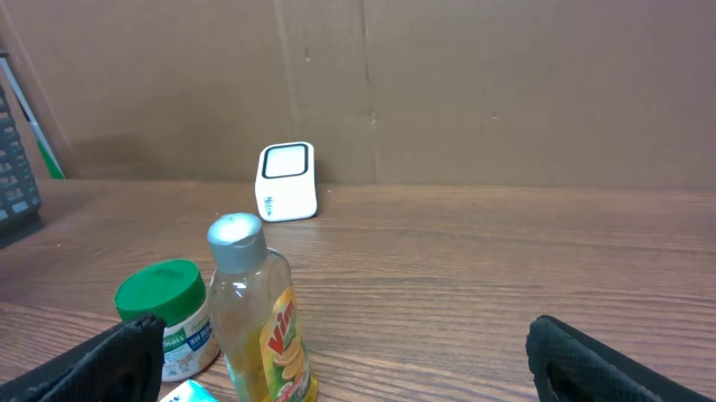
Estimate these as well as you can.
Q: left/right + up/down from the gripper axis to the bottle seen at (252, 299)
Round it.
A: Aligning the claw with the bottle seen at (252, 299) in the gripper's own frame takes 6 cm left and 7 cm down.
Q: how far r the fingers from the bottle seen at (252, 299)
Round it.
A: About 13 cm straight-line.
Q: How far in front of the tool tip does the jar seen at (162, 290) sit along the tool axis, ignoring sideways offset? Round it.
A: 16 cm from the fingertips.
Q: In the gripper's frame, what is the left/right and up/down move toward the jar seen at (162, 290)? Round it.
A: In the gripper's own frame, pointing the fingers straight at the jar seen at (162, 290) calls for a shift of 16 cm left and 12 cm down.
